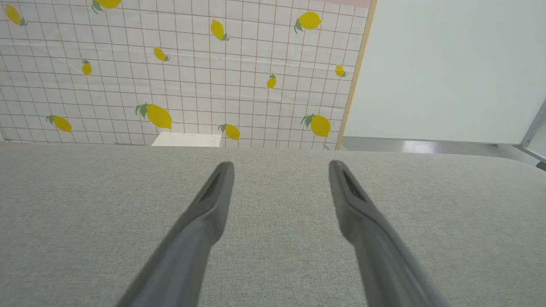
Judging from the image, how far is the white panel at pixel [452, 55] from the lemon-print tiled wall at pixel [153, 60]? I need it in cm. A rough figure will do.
roughly 120 centimetres

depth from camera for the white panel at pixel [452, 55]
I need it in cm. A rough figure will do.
roughly 104 centimetres

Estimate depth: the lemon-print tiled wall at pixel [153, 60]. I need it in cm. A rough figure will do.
roughly 78 centimetres

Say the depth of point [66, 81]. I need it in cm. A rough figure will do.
roughly 78 centimetres

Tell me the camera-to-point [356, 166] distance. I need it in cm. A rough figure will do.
roughly 38 centimetres

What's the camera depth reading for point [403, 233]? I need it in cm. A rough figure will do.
roughly 27 centimetres

